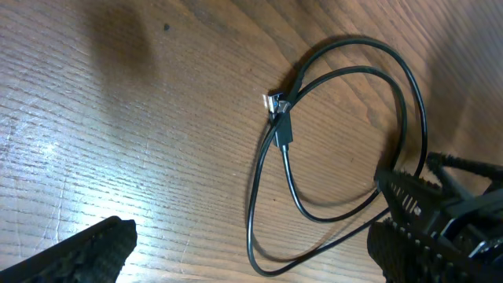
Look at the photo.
With respect to the gripper, is the pale brown board at (134,113) located on the left or on the right?
Left.

Tool tip moves 2 in along its heading. Still short of the pale brown board at (134,113) afterwards?
Yes.

Does pointing the jaws straight at the pale brown board at (134,113) require an upward or a downward shift in the gripper camera image?
Up.

